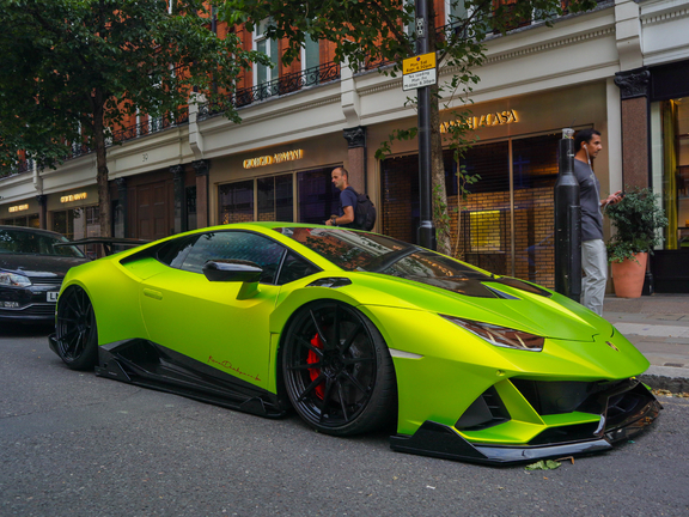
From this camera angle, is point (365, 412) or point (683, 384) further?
point (683, 384)

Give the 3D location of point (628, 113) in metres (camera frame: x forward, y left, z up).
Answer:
(9.94, -4.67, 2.39)

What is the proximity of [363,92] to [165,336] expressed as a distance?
426 inches

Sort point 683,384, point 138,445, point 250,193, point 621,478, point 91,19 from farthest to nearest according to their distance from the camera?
point 250,193, point 91,19, point 683,384, point 138,445, point 621,478

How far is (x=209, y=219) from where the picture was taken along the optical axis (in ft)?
60.6

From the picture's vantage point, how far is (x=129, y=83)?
14113 mm

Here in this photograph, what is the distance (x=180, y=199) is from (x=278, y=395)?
16938mm

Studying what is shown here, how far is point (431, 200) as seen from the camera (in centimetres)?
641

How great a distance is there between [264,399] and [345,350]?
0.71 meters

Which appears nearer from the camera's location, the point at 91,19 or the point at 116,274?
the point at 116,274

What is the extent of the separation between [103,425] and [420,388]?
1889 millimetres

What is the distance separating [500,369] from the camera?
2.64 metres

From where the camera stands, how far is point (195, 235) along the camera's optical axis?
446cm

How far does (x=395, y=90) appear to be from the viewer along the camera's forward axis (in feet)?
43.6

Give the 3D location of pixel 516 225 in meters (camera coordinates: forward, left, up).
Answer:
(11.55, -3.27, 0.63)

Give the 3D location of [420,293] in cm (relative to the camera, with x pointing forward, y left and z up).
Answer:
(310, -39, -18)

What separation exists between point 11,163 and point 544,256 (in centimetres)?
1597

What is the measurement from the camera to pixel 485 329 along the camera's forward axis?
283cm

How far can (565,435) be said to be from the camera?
2.75m

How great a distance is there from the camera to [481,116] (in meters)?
11.9

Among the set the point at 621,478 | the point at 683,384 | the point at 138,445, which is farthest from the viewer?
the point at 683,384

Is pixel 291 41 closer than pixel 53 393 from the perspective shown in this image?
No

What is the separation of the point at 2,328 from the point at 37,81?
30.0 ft
